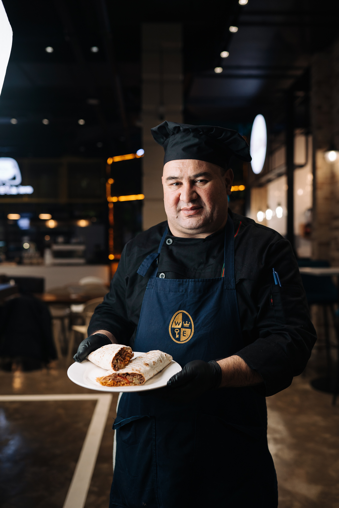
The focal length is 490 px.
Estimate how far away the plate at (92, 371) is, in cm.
109.2
